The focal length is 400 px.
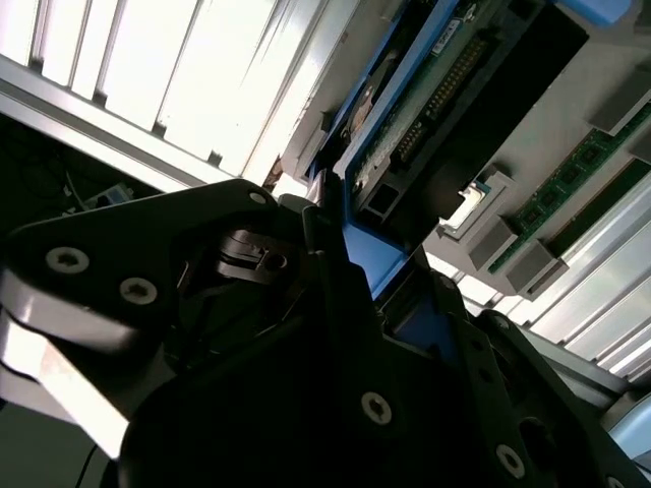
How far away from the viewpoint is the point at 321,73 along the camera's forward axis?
0.241 m

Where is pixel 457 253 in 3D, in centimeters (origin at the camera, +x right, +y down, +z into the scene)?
(9.5, 0.8, 28.8)

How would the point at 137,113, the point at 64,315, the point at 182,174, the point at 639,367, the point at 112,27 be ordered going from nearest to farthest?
the point at 64,315, the point at 112,27, the point at 137,113, the point at 182,174, the point at 639,367

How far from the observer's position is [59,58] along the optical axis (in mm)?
243

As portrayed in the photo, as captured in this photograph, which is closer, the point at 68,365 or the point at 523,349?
the point at 68,365

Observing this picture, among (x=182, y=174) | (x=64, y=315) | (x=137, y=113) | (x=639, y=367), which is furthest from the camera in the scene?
(x=639, y=367)

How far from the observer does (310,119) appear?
250 millimetres

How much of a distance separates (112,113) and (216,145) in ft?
0.226

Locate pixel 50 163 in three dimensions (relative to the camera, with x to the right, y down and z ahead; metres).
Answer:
(-0.794, -0.229, 1.155)

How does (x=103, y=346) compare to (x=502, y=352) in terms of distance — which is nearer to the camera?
(x=103, y=346)

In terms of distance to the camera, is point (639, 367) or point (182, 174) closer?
point (182, 174)

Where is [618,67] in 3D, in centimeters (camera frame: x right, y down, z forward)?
(16.8, -9.9, 22.7)

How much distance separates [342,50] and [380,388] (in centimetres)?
21.2

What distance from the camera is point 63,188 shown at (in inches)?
46.87

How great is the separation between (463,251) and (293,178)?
0.430 ft

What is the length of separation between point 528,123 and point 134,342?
0.830ft

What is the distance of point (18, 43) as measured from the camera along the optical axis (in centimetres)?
23.9

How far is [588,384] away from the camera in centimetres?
36.7

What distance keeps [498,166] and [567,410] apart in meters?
0.193

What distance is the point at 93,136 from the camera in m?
0.267

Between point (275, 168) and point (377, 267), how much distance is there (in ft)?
0.519

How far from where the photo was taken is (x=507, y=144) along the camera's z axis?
0.826ft

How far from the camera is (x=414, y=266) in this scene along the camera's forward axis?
13.6cm
